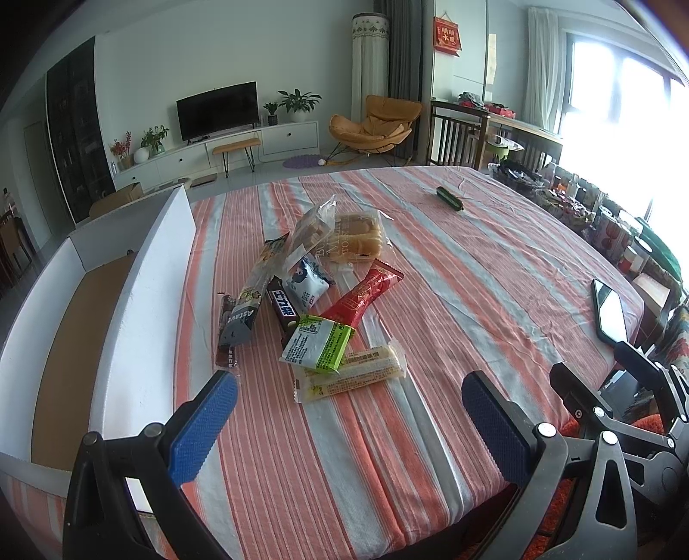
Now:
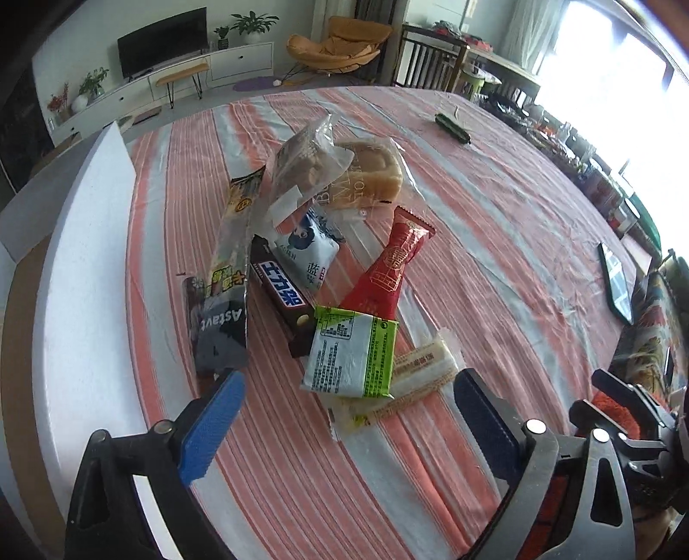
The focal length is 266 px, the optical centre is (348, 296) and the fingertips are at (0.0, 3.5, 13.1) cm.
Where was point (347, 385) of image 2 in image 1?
[307, 359]
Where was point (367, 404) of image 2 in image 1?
[322, 378]
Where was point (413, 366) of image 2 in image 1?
[361, 359]
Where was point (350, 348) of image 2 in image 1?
[316, 339]
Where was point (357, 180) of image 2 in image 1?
[344, 240]
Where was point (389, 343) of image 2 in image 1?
[342, 339]
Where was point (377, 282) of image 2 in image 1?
[344, 304]
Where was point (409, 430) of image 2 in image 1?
[355, 408]
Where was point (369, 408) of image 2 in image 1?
[324, 381]
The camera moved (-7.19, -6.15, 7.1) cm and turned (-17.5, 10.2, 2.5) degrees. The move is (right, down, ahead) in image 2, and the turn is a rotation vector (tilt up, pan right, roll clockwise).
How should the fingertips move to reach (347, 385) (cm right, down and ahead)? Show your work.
Match in image 1: (307, 359)
Lens distortion: small
Corrected for the turn = (307, 359) rotated by (17.5, -10.2, -2.5) degrees = (259, 280)
Shift in y = 280 - 385 = -105 px
Pixels from centre = 280 - 296 = -16 px
Depth = (focal length * move down - pixels from centre * move ahead) / shift = (266 * (-6.15) - (-16) * 7.1) / (-105) = (-1635.9 - (-113.6)) / (-105) = -1522.3 / (-105) = 14.5 cm
Right of the camera ~ 0.0 cm
Down from the camera ~ 5.1 cm
Offset = (right, down, depth) - fingertips = (0.0, 5.1, 14.5) - (0.0, 3.5, 13.1) = (0.0, 1.6, 1.4) cm
Would the fingertips close on that exact spot? no
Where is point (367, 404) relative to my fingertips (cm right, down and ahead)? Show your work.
Match in image 1: (322, 378)
Lens distortion: small
Corrected for the turn = (322, 378) rotated by (17.5, -10.2, -2.5) degrees = (277, 297)
Shift in y = 297 - 404 = -107 px
Pixels from centre = 297 - 296 = 1 px
Depth = (focal length * move down - pixels from centre * move ahead) / shift = (266 * (-6.15) - 1 * 7.1) / (-107) = (-1635.9 - 7.1) / (-107) = -1643 / (-107) = 15.4 cm
Right of the camera ~ 1.2 cm
Down from the camera ~ 6.7 cm
Offset = (right, down, depth) - fingertips = (1.2, 6.7, 15.4) - (0.0, 3.5, 13.1) = (1.2, 3.2, 2.3) cm
Would the fingertips close on that exact spot? no
